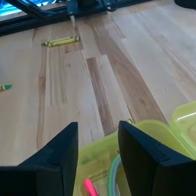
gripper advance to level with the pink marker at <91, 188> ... 5 cm.
